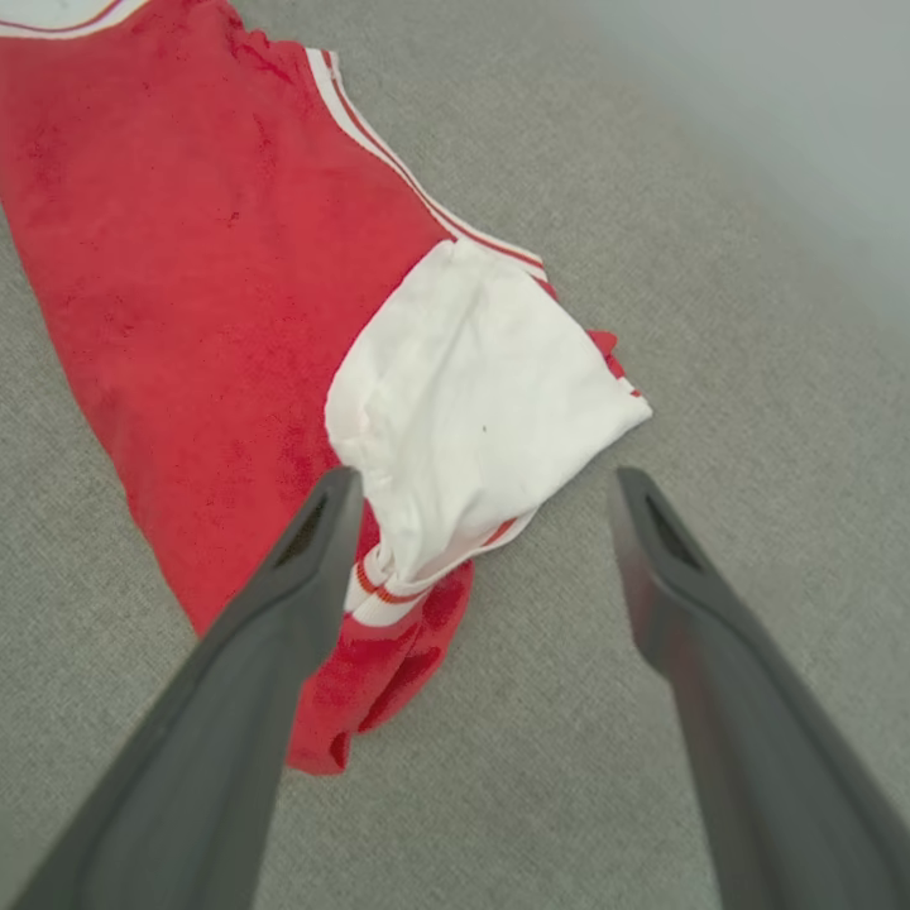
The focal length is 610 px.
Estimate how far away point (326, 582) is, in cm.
8.7
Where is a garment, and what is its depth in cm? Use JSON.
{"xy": [290, 314], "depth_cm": 21.9}
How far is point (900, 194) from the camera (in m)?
0.443
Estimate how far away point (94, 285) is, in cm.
21.3
